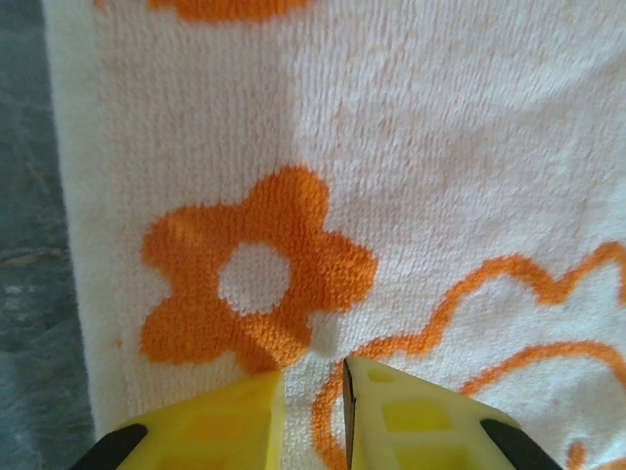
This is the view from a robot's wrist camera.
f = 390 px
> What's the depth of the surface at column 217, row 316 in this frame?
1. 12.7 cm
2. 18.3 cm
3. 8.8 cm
3
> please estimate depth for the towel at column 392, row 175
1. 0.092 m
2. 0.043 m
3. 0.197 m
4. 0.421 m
1
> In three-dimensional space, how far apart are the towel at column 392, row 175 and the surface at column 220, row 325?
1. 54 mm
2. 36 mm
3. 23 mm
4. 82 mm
1
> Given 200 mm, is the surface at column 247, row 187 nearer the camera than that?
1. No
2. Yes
2
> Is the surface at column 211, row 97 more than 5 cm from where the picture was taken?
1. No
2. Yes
2
